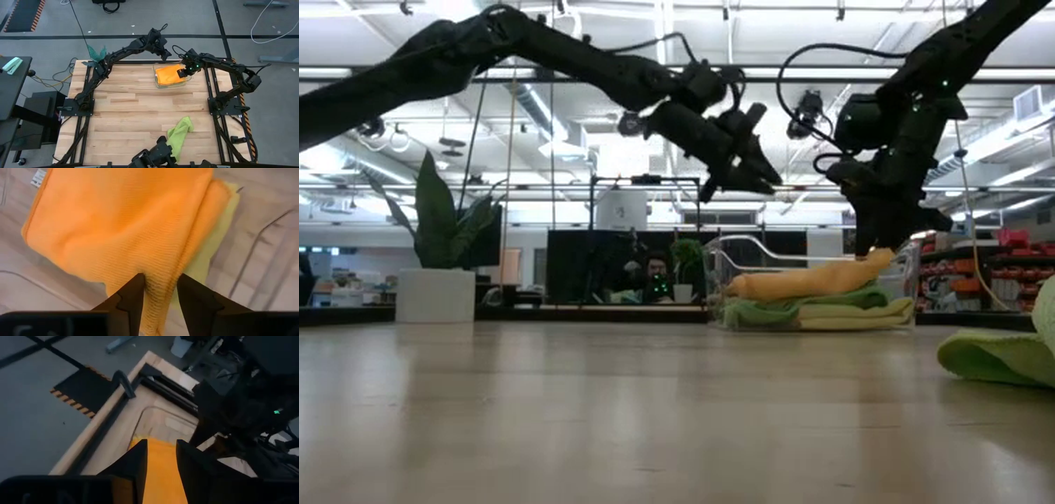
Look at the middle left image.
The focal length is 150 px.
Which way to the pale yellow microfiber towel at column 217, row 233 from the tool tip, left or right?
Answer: Right, that's it.
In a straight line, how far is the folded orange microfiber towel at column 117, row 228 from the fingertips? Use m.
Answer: Distance is 0.066 m.
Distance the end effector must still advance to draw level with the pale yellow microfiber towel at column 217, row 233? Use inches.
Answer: Approximately 1.9 in.
